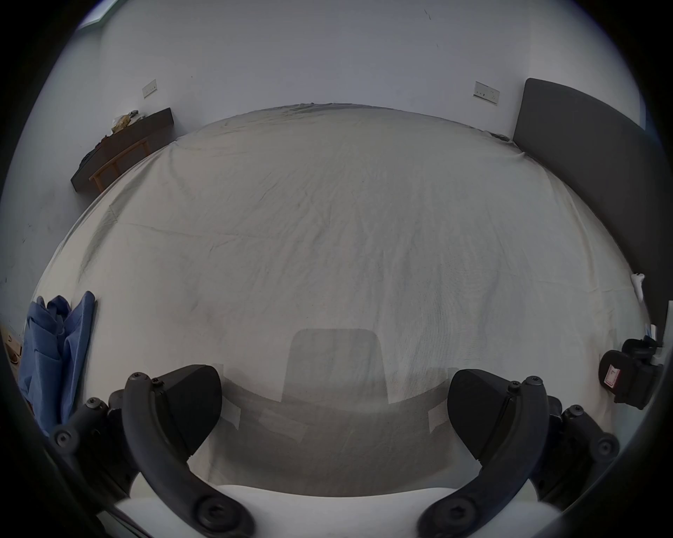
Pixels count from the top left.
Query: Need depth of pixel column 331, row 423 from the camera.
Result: I'd say 0.072 meters.
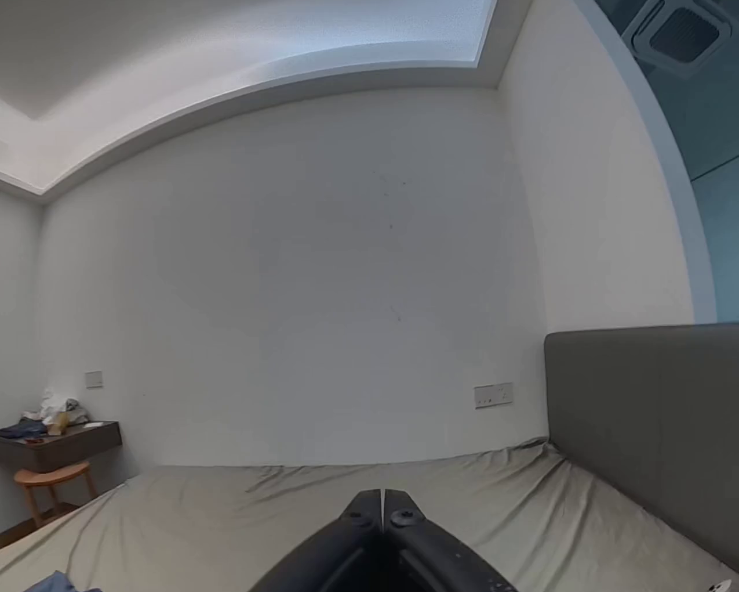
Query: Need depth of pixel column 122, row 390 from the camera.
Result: I'd say 1.459 meters.
